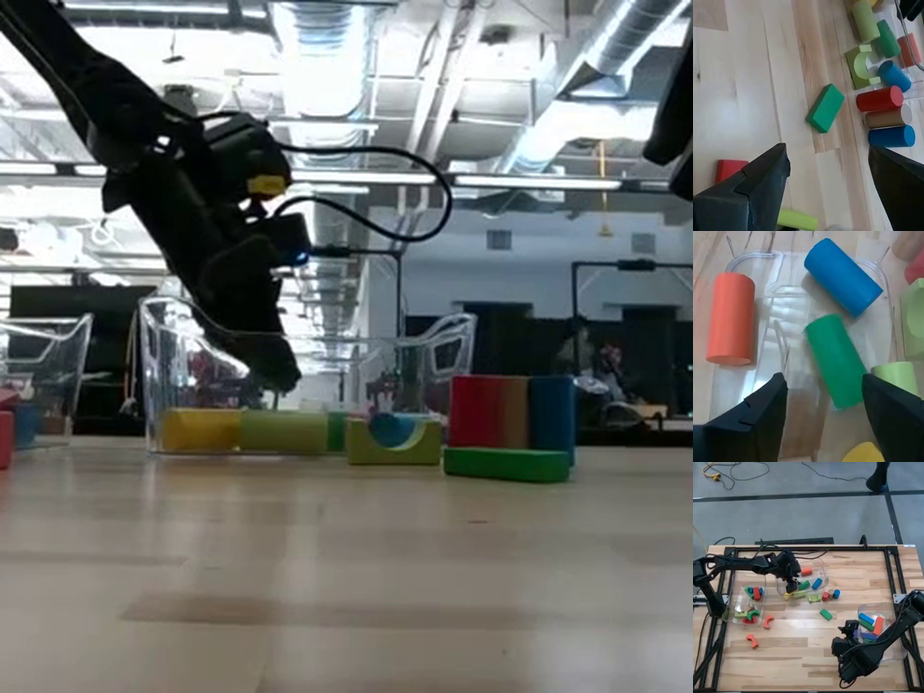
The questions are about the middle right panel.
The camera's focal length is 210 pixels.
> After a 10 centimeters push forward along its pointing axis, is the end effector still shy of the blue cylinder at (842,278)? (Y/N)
N
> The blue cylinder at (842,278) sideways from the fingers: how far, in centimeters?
It comes to 1.8 centimeters to the right.
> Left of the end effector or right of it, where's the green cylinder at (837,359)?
Right, no doubt.
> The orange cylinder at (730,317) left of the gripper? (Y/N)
Y
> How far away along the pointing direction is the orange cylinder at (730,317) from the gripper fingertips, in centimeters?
It's 4.0 centimeters.
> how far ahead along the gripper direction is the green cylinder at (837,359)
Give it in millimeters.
About 34 millimeters.
